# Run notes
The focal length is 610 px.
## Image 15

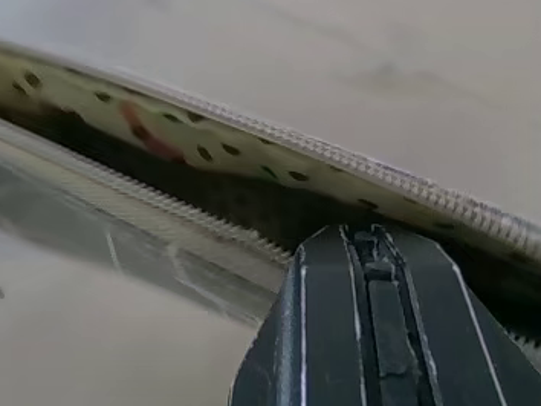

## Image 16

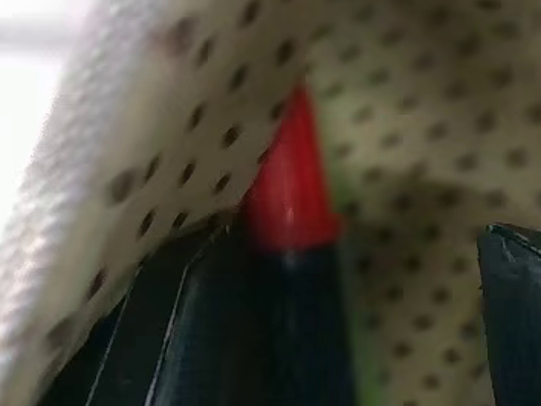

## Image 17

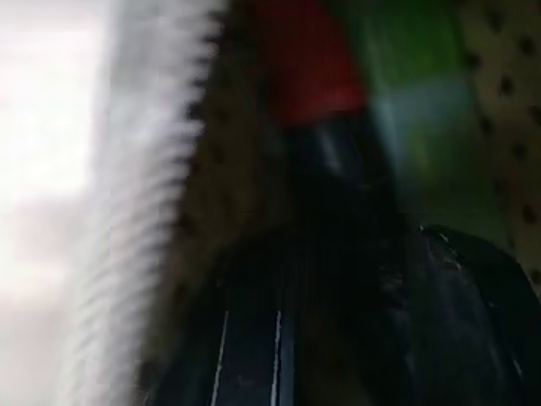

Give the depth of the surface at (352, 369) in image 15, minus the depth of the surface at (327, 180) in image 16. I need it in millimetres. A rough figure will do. -50 mm
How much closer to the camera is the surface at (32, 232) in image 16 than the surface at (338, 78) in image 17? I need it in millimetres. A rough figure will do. 42 mm
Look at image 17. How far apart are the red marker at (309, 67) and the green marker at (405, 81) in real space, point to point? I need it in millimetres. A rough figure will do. 17 mm
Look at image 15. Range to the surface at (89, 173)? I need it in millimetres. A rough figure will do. 101 mm
